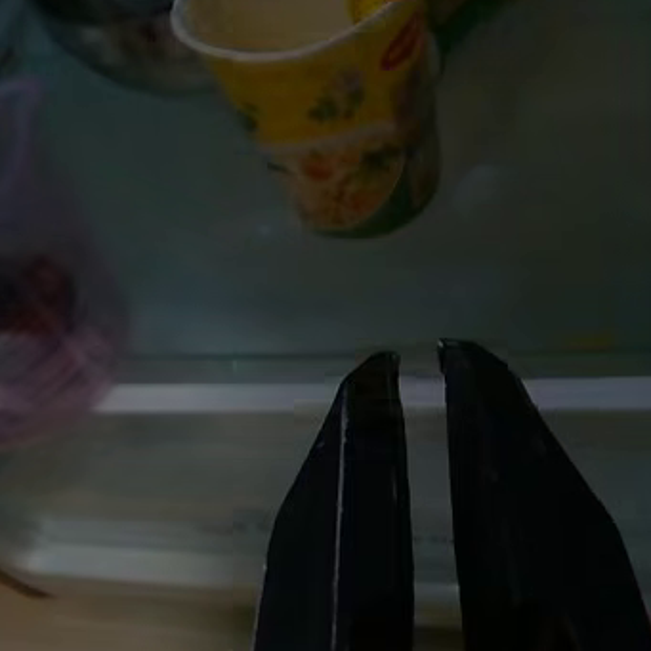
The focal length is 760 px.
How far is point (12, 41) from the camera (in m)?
0.488
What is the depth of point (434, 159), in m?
0.313
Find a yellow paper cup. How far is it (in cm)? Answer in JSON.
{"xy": [327, 84], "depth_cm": 25.1}
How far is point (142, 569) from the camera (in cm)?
47.3
